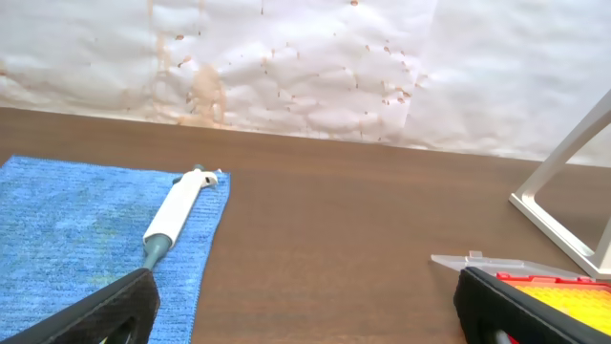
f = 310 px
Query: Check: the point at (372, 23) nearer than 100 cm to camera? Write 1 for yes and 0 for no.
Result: 1
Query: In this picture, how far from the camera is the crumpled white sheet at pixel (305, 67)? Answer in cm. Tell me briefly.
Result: That's 57.3 cm.
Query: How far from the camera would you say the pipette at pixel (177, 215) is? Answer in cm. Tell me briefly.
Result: 33.7 cm.
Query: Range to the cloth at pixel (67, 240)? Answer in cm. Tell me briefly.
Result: Approximately 31.3 cm.
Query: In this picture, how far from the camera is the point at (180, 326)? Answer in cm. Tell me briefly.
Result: About 25.2 cm from the camera.
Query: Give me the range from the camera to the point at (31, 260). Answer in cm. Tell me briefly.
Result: Depth: 28.6 cm.
